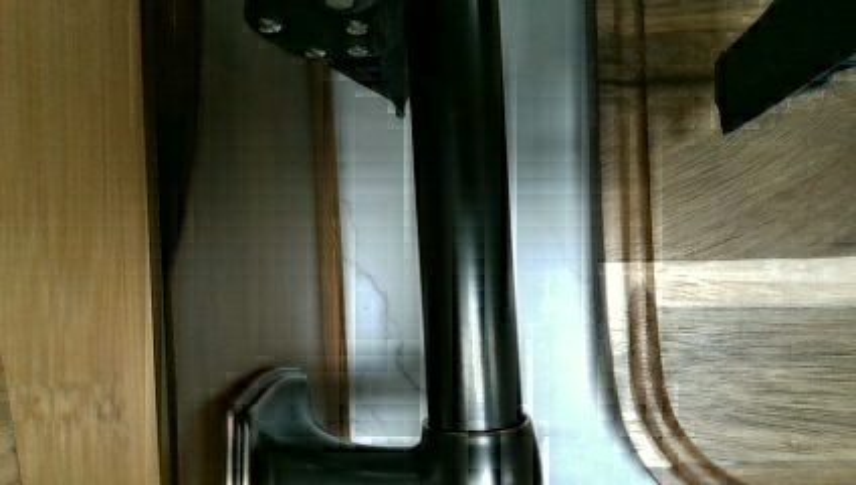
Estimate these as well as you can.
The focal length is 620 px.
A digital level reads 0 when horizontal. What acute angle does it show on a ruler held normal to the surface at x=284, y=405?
1°
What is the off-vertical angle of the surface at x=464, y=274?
87°
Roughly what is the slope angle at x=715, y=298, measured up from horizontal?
1°
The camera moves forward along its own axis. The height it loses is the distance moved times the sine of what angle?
84°
